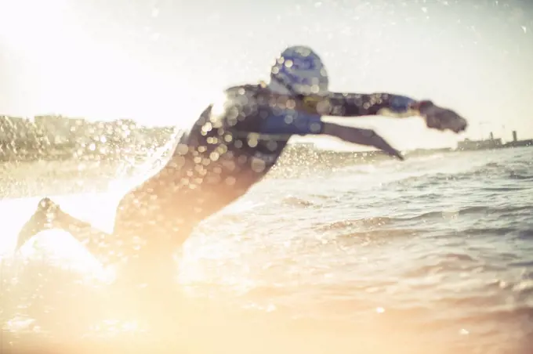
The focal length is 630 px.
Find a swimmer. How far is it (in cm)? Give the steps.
Location: (230, 161)
Endpoints: (16, 246), (430, 102)
Size in the image = √((430 − 16)² + (246 − 102)²) = 438 px
Actual size ≈ 152.4 cm
Depth = focal length × actual size ÷ size in the image = 630 × 152.4 ÷ 438 = 219.2 cm
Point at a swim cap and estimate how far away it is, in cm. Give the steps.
Location: (299, 72)
Endpoints: (270, 71), (327, 73)
Size in the image = √((327 − 270)² + (73 − 71)²) = 57 px
Actual size ≈ 19.7 cm
Depth = focal length × actual size ÷ size in the image = 630 × 19.7 ÷ 57 = 217.7 cm
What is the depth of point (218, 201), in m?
2.266
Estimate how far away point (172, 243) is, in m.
2.317
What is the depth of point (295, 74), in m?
2.195
